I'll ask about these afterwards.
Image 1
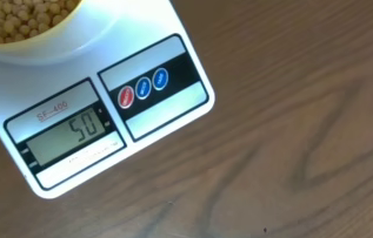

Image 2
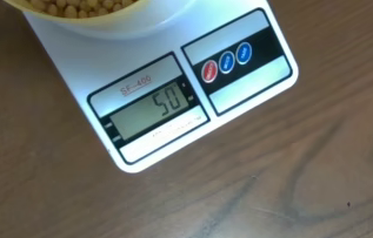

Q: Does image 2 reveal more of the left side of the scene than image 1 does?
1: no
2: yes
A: 2: yes
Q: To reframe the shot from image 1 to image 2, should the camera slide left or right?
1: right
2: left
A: 2: left
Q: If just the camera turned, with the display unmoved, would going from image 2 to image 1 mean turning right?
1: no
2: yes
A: 2: yes
